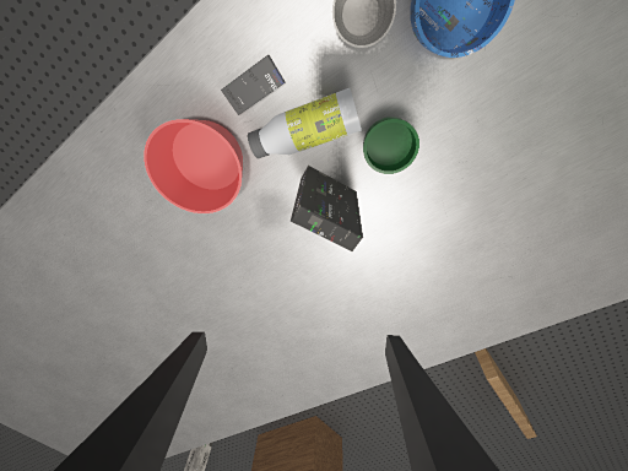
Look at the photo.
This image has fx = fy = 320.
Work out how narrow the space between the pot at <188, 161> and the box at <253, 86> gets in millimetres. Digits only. 23
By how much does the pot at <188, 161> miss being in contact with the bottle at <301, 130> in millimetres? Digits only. 15
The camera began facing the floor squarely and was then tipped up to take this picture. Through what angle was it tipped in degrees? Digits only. 32
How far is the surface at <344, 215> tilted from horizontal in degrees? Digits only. 90
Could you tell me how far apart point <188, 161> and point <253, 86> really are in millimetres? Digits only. 123
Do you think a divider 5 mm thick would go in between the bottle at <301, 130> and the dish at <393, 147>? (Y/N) Y
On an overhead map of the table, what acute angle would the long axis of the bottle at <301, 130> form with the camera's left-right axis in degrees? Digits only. 20
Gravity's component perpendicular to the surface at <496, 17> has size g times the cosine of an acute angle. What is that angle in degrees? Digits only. 85
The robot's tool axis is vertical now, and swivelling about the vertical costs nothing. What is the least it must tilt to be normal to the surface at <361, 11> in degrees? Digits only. 0
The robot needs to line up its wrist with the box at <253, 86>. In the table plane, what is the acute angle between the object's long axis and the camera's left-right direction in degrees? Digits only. 32
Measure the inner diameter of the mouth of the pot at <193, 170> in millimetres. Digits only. 101
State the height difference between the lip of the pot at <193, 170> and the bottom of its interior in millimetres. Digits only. 43
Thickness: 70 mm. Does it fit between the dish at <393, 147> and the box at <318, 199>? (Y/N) N
